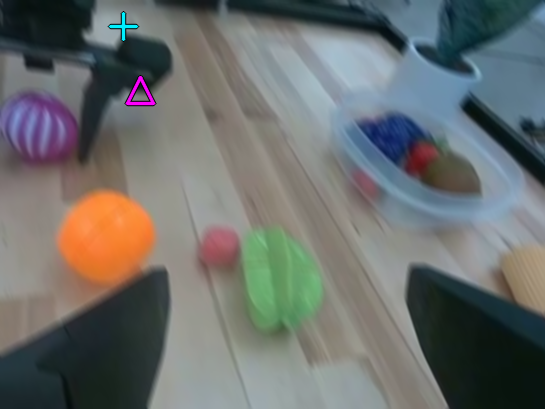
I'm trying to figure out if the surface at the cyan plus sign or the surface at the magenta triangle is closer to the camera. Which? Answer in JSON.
{"answer": "surface at the magenta triangle"}
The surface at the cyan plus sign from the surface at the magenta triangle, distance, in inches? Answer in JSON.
{"answer_in": 7.7}
